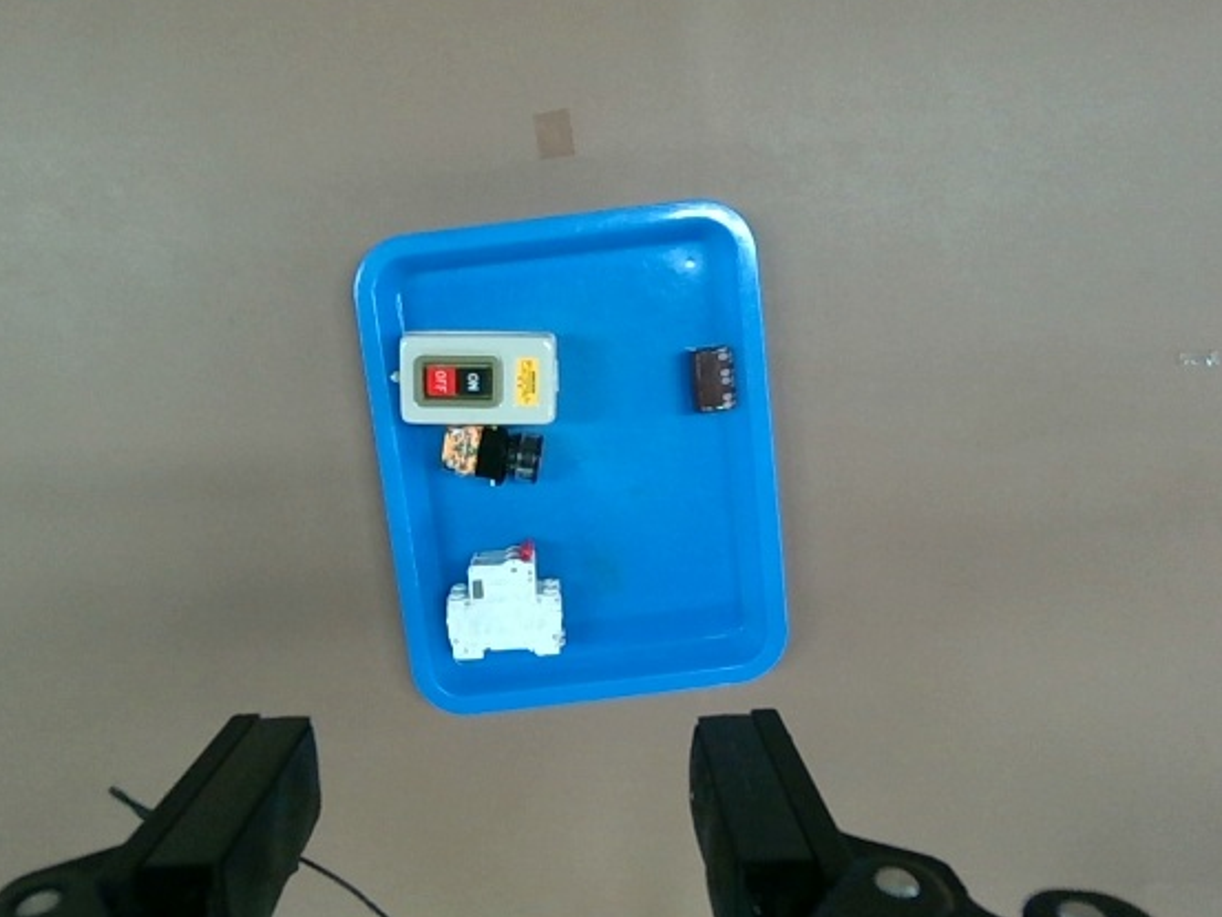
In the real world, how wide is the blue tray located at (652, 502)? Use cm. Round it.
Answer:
Maybe 26 cm.
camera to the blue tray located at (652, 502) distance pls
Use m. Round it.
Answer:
Approximately 0.61 m.
